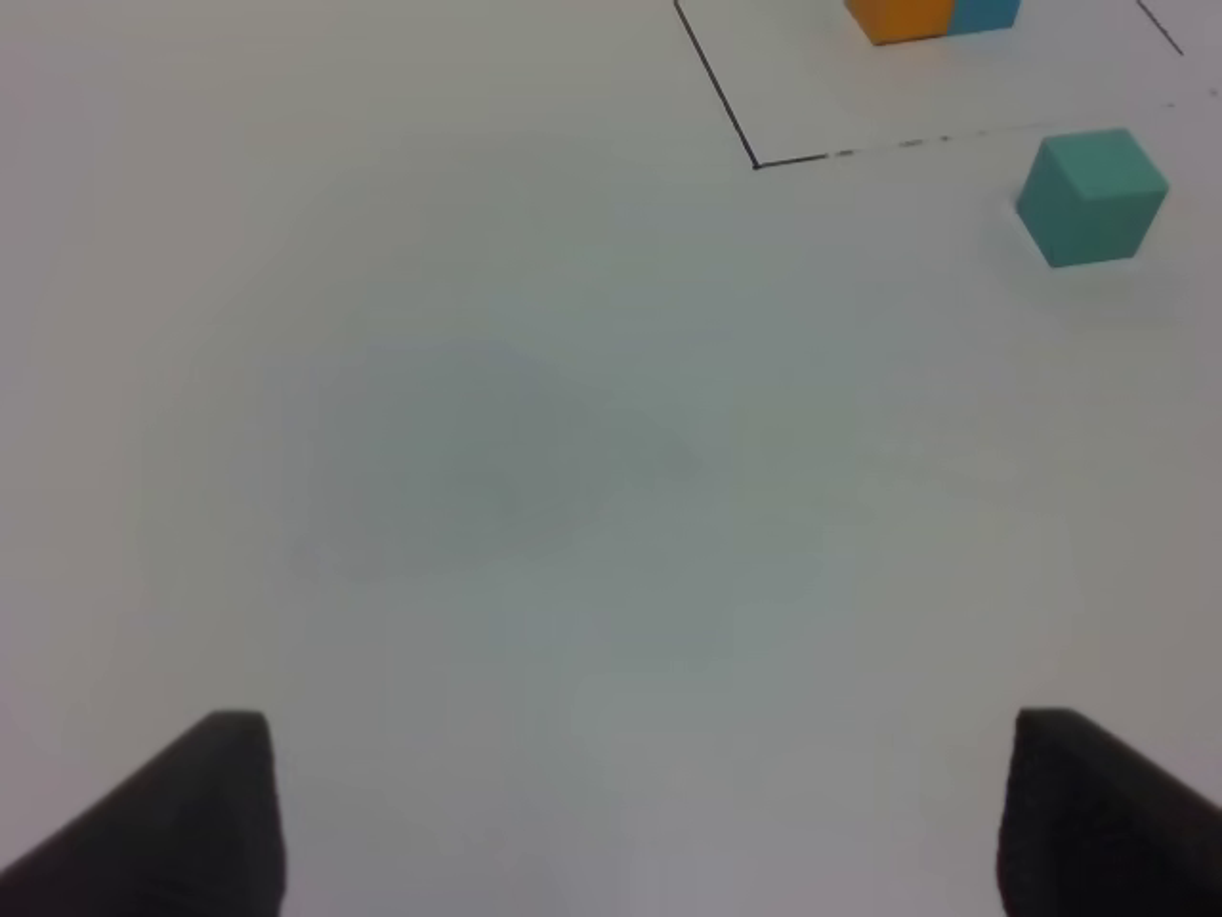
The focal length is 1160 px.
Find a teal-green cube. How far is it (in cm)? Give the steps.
Location: (1093, 195)
Opposite edges: (1016, 205), (1168, 189)
Apparent size = √((1168 − 1016)² + (205 − 189)²) = 153 px
True size ≈ 6.3 cm
Depth = focal length × true size / apparent size = 1160 × 6.3 / 153 = 47.8 cm
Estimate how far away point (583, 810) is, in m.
0.36
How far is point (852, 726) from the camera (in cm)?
37.7
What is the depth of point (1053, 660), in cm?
39.1
